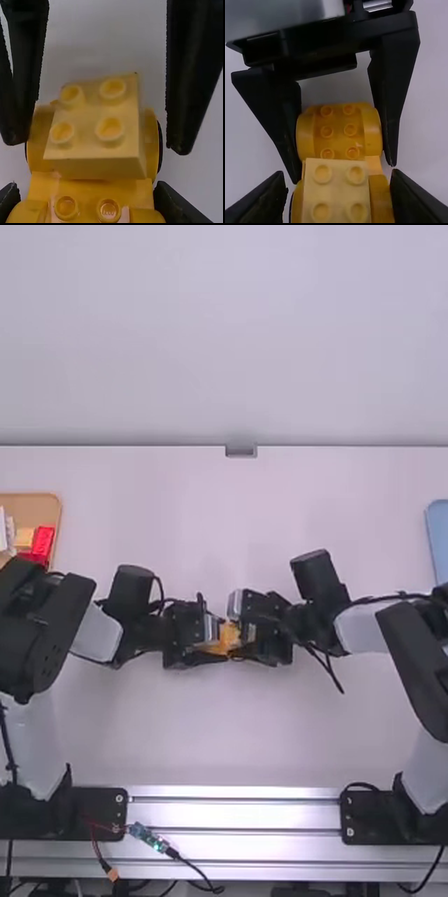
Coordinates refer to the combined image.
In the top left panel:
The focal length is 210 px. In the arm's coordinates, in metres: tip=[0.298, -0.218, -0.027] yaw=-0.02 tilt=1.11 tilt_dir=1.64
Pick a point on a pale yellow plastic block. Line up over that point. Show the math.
Pale yellow plastic block: pixel (87, 126)
Spot straight below the gripper: (81, 195)
Gap right in the picture ≈ 0.009 m
Gap up in the picture ≈ 0.014 m
Picture right, in the arm's axes = (cos(yaw), sin(yaw)) = (cos(-0.02), sin(-0.02)) = (1.000, -0.020)
Picture up, in the arm's axes = (-sin(yaw), cos(yaw)) = (0.020, 1.000)
Move = gap right · picture right + gap up · picture up = 0.009 · (1.000, -0.020) + 0.014 · (0.020, 1.000) = (0.009, 0.014) m
New position = tip + move = (0.298, -0.218) + (0.009, 0.014) = (0.307, -0.204) m
Length of the move = √(0.009² + 0.014²) = 0.017 m
Lined up already (within 0.02 m)? 0.017 < 0.02, so yes
